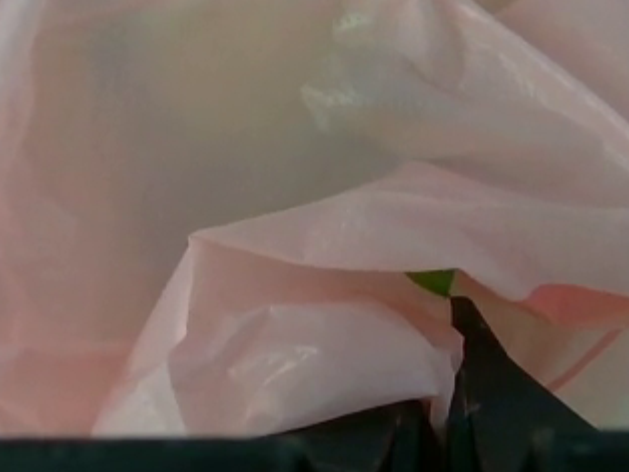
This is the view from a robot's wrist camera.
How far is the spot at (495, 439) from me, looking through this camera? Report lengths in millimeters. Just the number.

79

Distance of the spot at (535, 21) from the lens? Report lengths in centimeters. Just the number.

16.1

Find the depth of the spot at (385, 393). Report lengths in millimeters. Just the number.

94

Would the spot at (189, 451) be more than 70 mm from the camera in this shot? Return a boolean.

False

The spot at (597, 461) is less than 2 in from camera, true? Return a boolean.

True

